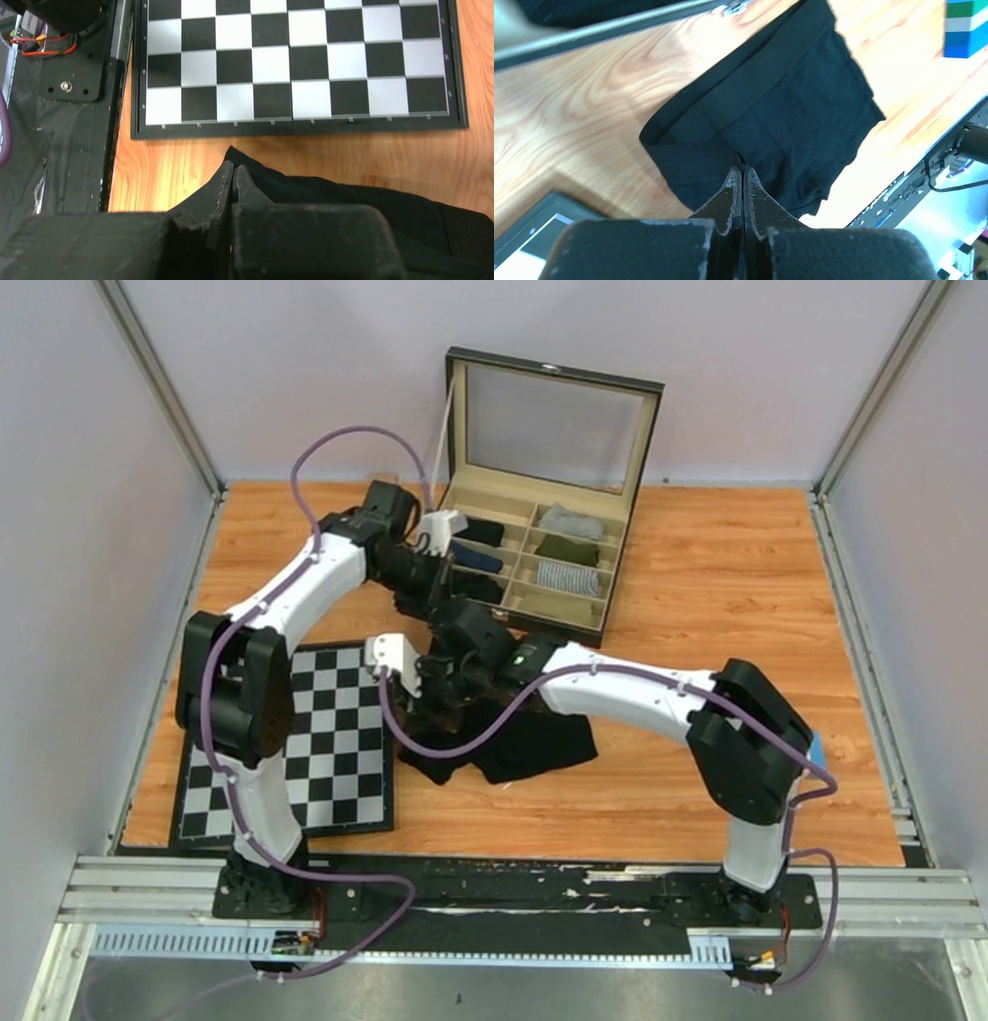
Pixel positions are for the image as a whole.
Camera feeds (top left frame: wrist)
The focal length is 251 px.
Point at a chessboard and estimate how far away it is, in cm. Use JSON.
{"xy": [291, 64], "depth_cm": 24.1}
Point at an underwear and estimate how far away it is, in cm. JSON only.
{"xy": [401, 212], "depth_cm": 23.1}
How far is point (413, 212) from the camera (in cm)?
23.1
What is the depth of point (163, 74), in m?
0.249
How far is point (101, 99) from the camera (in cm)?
27.1
